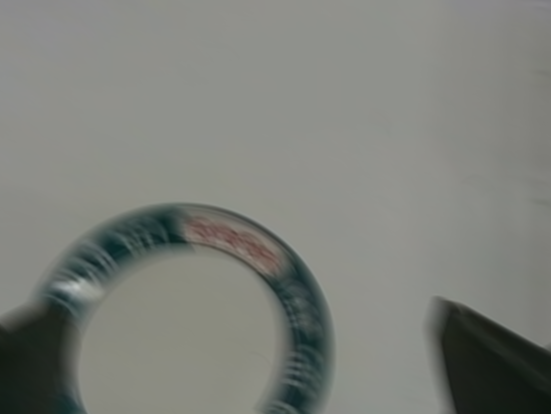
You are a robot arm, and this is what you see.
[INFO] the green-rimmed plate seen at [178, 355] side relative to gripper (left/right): Left.
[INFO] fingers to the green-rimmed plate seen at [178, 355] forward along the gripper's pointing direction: 10.6 centimeters.
